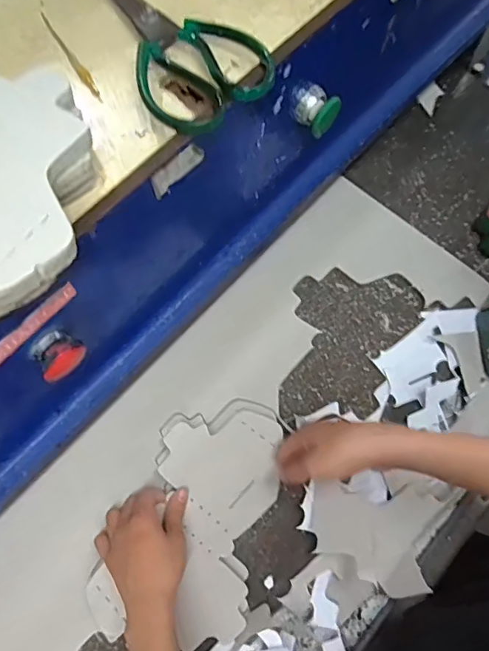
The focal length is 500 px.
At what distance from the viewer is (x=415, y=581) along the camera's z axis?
0.55 m

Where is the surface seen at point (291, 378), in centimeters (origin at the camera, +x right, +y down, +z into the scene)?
(6.1, 7.1, 64.5)

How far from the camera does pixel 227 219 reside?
0.52 meters

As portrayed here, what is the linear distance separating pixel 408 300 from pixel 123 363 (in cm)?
39.9

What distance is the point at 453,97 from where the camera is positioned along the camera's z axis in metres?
0.83

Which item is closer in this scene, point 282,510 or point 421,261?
point 282,510

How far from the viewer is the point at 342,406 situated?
631 mm

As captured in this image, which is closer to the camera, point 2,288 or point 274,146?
point 2,288

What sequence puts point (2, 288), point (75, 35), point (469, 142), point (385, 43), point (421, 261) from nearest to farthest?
point (2, 288) → point (75, 35) → point (385, 43) → point (421, 261) → point (469, 142)

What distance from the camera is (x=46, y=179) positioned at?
31.5 cm

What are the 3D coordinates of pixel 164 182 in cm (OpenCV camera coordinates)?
(-6.0, -10.5, 37.9)

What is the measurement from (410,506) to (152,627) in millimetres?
322

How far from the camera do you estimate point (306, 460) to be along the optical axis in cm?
48.6

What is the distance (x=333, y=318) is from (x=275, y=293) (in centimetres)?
8.4

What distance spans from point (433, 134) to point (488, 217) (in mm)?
185

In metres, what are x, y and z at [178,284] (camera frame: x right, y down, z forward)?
(-0.068, -0.041, 0.519)

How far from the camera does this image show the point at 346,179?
2.460 ft

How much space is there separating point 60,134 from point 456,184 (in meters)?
0.62

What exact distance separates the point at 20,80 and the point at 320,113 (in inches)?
10.23

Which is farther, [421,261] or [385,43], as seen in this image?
[421,261]

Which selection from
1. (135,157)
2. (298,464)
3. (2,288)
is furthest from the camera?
(298,464)

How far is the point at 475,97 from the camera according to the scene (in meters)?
0.84

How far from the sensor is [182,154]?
0.38 m
